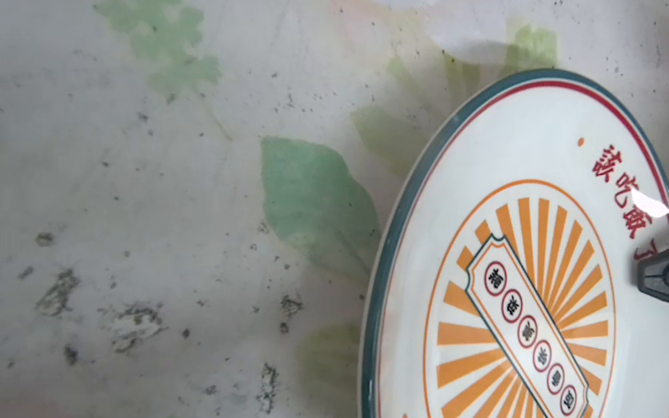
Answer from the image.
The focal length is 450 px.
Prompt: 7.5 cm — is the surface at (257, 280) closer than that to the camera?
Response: No.

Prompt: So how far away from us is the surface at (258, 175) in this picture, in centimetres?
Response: 13.5 cm.

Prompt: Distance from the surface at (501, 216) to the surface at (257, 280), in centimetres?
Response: 9.0 cm.

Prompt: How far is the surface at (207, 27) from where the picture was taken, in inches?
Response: 5.2 in.

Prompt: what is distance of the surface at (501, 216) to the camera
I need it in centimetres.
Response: 16.4 cm.

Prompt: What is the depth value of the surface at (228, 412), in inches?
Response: 5.0 in.

